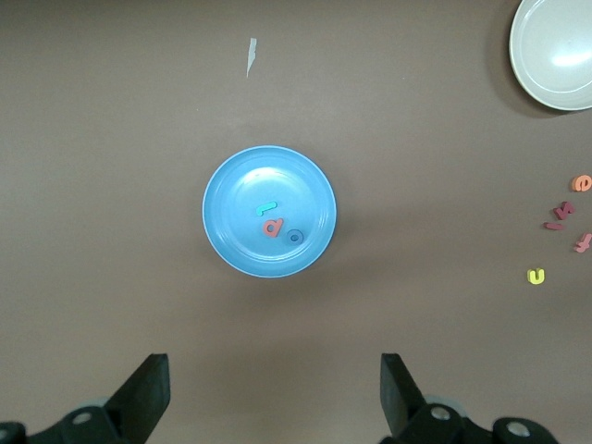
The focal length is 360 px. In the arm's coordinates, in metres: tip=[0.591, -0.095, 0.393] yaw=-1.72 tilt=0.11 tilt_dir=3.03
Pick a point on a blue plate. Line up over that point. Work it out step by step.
Blue plate: pixel (236, 199)
Where the gripper would land: (291, 216)
Gap right in the image: about -0.083 m
Gap up in the image: about 0.028 m
Image right, in the arm's axes = (cos(yaw), sin(yaw)) = (cos(-1.72), sin(-1.72)) = (-0.149, -0.989)
Image up, in the arm's axes = (-sin(yaw), cos(yaw)) = (0.989, -0.149)
Move = gap right * image right + gap up * image up = -0.083 * (-0.149, -0.989) + 0.028 * (0.989, -0.149) = (0.040, 0.078) m
Target = tip + move = (0.591, -0.095) + (0.040, 0.078) = (0.631, -0.017) m
Length of the move = sqrt(0.040^2 + 0.078^2) = 0.088 m
Already lined up (within 0.02 m)? 0.088 >= 0.02, so no
